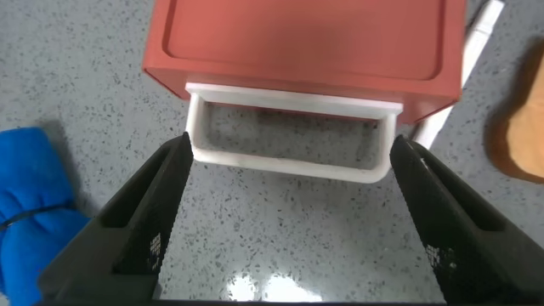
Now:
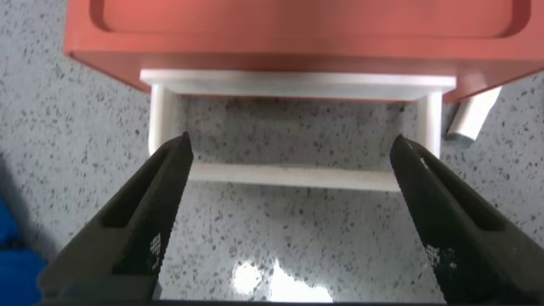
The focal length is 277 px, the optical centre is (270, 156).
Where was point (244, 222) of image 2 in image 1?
[247, 204]
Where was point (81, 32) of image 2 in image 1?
[154, 56]
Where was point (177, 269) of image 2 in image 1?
[191, 237]
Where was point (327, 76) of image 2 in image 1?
[317, 97]
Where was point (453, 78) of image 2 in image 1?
[401, 105]
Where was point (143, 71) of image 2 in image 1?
[187, 84]
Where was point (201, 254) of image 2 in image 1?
[212, 227]
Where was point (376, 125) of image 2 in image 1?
[354, 137]
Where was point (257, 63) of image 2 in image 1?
[266, 84]
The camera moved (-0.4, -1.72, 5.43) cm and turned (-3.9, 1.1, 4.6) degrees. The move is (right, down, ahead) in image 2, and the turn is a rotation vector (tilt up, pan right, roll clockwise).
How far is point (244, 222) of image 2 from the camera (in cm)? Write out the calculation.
Match in image 1: (247, 204)
Lens distortion: small
Without the rotation = (247, 204) rotated by (3.9, -1.1, -4.6) degrees = (245, 187)
Disparity in y = 187 − 222 = -35 px
Pixels from centre = 187 − 156 = 31 px
Depth = (focal length × move down − pixels from centre × move ahead) / disparity = (277 × (-1.72) − 31 × 5.43) / (-35) = (-476.44 − 168.33) / (-35) = -644.77 / (-35) = 18.4 cm
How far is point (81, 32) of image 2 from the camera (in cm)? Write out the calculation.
Match in image 1: (154, 56)
Lens distortion: small
Without the rotation = (154, 56) rotated by (3.9, -1.1, -4.6) degrees = (136, 43)
Disparity in x = 136 − 81 = 55 px
Pixels from centre = 136 − 270 = -134 px
Depth = (focal length × move right − pixels from centre × move ahead) / disparity = (277 × (-0.4) − (-134) × 5.43) / 55 = (-110.8 − (-727.62)) / 55 = 616.82 / 55 = 11.2 cm
